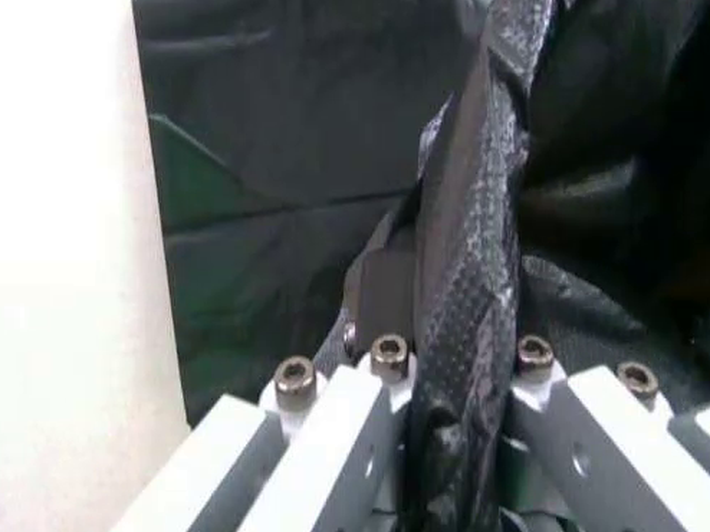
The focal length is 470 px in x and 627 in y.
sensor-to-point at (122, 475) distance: 38.9 centimeters.
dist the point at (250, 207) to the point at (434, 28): 17.4 centimeters.
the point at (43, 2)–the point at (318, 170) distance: 18.7 centimeters.
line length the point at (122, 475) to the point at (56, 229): 15.6 centimeters.
